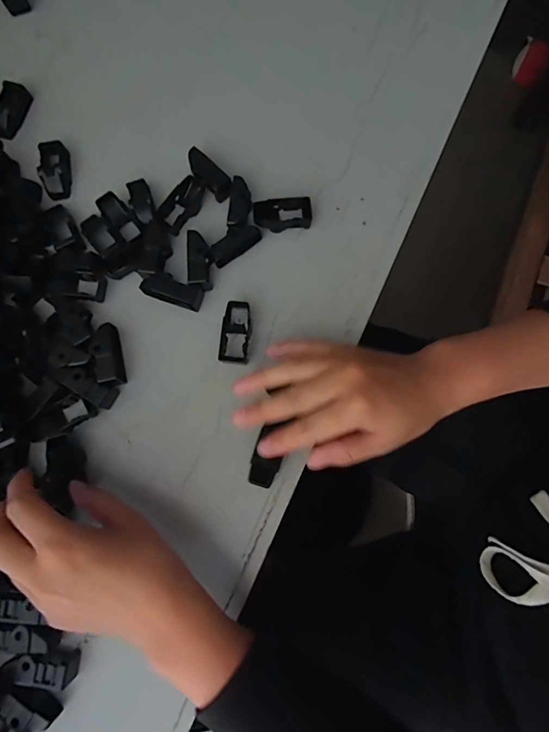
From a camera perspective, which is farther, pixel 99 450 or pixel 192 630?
pixel 99 450

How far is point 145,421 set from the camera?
1.123 feet

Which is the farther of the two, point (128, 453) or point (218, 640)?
point (128, 453)

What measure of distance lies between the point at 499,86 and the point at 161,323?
112.0 cm

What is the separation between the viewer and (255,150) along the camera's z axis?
38.8cm

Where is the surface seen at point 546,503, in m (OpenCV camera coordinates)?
(0.215, 0.109, 0.330)

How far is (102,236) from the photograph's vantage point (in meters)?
0.368

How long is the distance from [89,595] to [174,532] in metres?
0.084

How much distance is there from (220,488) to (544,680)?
31.2 centimetres

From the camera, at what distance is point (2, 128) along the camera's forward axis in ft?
1.307

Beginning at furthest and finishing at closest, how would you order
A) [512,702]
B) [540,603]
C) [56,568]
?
[512,702] > [540,603] > [56,568]

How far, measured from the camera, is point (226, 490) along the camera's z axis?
33.1 cm

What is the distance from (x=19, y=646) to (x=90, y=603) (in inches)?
3.89

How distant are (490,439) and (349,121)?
0.344 m

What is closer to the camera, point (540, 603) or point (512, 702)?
point (540, 603)

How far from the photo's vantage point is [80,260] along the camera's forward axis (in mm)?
354

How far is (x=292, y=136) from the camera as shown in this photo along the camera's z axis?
0.384 metres

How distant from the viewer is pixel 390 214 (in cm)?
36.7

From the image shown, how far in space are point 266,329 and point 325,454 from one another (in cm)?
11.8

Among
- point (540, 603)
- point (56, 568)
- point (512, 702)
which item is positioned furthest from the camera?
point (512, 702)

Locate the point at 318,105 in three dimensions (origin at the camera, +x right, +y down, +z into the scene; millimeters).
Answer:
(40, -240, 385)

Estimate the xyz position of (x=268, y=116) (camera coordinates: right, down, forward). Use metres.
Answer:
(-0.006, -0.236, 0.394)

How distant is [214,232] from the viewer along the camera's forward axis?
36.1 cm
